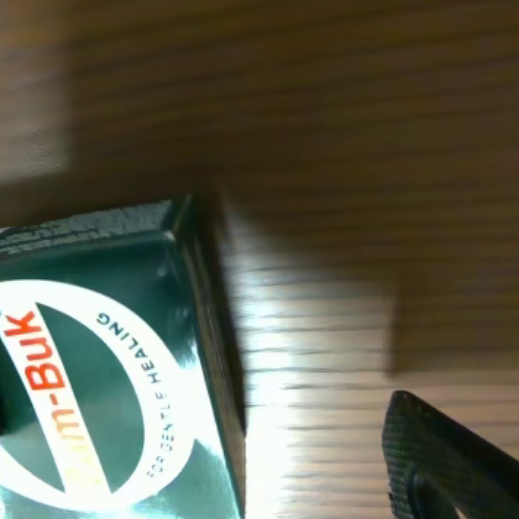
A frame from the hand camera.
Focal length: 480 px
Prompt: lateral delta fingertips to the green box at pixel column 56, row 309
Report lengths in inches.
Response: From here, 0.9 in to the left.

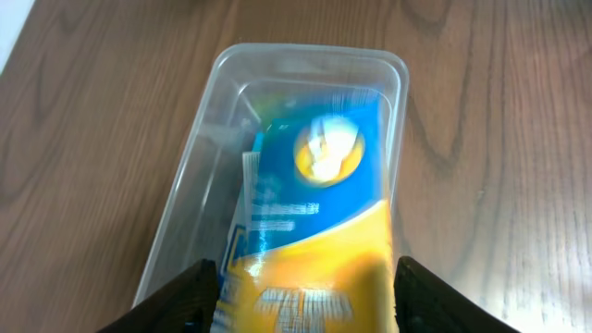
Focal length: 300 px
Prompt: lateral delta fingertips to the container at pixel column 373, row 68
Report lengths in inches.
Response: From here, 2.9 in to the right.

